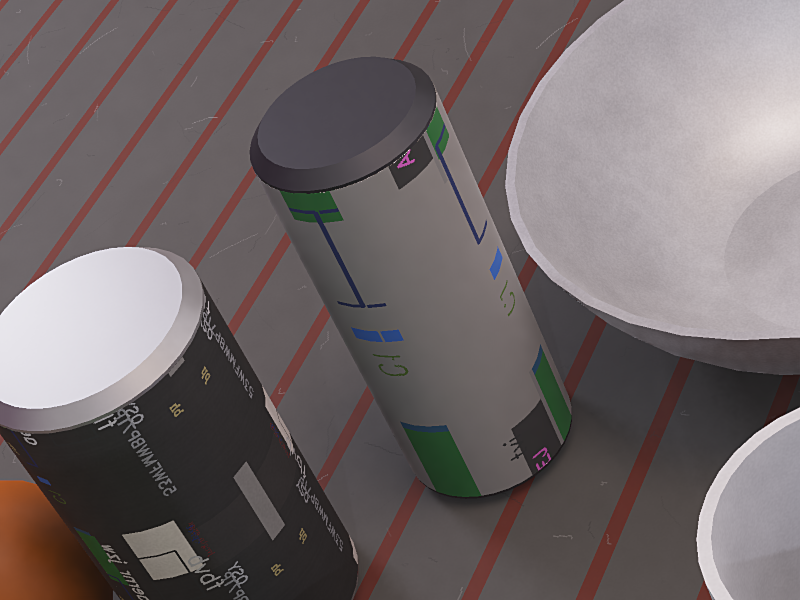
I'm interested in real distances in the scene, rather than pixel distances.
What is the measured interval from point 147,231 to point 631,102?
0.206 meters

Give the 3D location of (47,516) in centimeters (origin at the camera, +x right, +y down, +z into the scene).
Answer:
(-10.3, 6.3, 56.4)

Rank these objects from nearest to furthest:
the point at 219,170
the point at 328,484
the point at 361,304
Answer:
the point at 361,304, the point at 328,484, the point at 219,170

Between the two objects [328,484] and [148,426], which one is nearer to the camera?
[148,426]

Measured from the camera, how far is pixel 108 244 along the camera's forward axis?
0.744 meters

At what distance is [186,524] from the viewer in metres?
0.512

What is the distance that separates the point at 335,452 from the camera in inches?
24.35

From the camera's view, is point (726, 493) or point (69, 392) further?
point (69, 392)

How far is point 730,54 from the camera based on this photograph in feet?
2.107

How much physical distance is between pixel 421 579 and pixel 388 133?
0.470 feet

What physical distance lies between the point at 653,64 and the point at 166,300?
0.214m

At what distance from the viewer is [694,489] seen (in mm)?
556

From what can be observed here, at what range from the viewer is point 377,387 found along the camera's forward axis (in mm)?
557

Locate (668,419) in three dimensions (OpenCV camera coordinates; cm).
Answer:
(8.0, 3.6, 57.8)

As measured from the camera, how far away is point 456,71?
2.445 feet

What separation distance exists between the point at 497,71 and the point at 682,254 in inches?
5.86

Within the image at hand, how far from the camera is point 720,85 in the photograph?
2.107 feet
